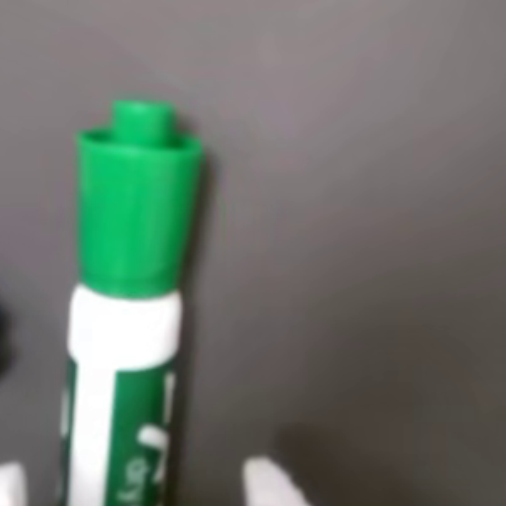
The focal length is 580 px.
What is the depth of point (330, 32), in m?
0.089
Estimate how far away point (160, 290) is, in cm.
9.0
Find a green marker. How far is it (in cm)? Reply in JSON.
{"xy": [141, 165], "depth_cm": 8.1}
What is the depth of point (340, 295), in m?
0.097
